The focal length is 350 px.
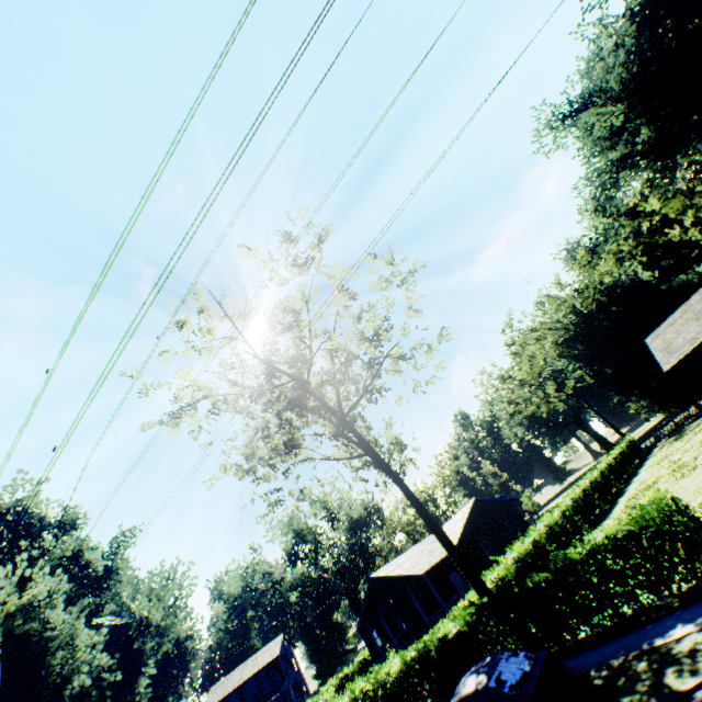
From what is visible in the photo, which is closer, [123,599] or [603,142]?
[123,599]

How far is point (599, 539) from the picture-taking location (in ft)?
33.8

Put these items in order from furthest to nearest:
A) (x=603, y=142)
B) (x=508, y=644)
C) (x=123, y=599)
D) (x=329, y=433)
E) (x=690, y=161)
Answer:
(x=690, y=161), (x=603, y=142), (x=123, y=599), (x=329, y=433), (x=508, y=644)

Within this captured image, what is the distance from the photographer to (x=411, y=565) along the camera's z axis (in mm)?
28031

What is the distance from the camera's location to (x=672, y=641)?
7945 mm

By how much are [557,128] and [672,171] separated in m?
13.4

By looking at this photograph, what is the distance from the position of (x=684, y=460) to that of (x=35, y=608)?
1293 inches

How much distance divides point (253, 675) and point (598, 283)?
65.1m

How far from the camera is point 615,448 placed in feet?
131

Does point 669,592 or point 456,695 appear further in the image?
point 669,592

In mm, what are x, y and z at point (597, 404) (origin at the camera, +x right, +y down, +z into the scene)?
(54853, 11850, 78188)

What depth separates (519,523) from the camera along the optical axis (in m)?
34.5

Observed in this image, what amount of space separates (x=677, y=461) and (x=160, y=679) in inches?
3008

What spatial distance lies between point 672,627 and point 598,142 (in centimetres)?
4608

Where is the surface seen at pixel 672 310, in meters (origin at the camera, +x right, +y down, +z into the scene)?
(35.68, -4.44, 38.91)

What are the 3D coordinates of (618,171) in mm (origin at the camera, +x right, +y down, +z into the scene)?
(28749, -19304, 37781)

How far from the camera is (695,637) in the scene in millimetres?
7500

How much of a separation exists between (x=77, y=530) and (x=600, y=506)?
44.2 metres

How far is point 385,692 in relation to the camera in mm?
17578

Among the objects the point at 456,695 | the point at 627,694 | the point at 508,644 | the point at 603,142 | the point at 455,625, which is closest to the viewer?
the point at 627,694

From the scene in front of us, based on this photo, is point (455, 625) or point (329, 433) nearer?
point (455, 625)

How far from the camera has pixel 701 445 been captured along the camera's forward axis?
23.8 meters

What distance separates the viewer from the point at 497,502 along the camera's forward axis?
116 feet
